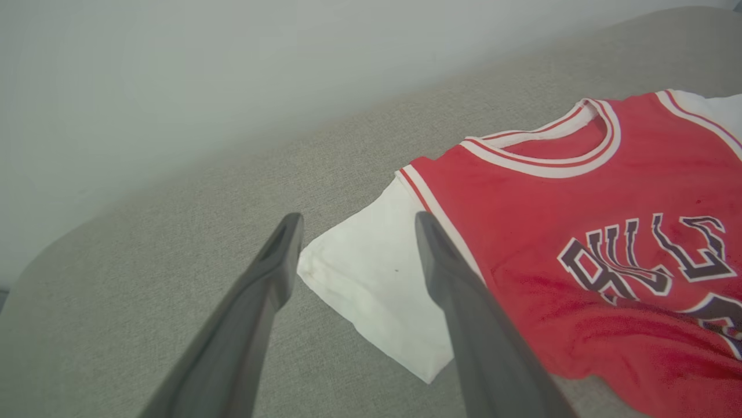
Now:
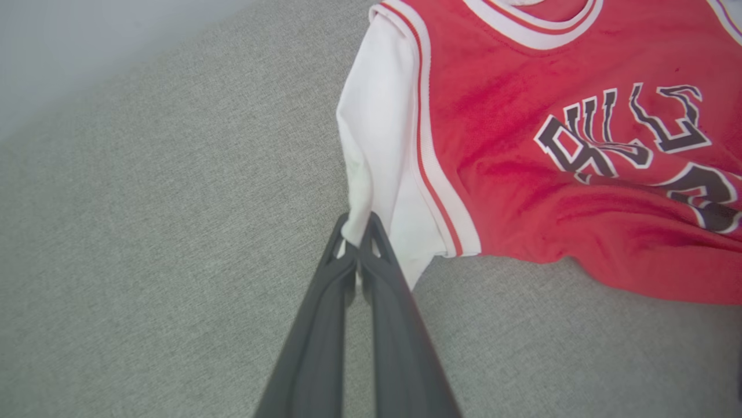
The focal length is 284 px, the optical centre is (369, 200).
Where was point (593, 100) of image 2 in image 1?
[615, 227]
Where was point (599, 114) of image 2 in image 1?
[622, 240]
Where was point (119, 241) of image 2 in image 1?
[195, 305]
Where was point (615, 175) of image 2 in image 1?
[637, 299]
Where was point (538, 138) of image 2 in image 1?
[560, 258]
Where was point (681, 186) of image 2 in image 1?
[705, 315]
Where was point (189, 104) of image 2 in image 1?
[271, 199]
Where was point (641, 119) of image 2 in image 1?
[665, 246]
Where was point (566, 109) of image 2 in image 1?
[588, 234]
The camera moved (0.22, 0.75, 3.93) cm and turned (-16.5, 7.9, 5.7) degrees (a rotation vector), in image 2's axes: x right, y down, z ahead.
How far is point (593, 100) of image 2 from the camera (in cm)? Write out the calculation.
Same point in image 1: (615, 227)
Lens distortion: too large to triangulate
Estimated depth ≈ 18.0 cm
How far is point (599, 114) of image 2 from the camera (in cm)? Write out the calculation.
Same point in image 1: (622, 240)
Lens distortion: too large to triangulate
Estimated depth ≈ 18.3 cm
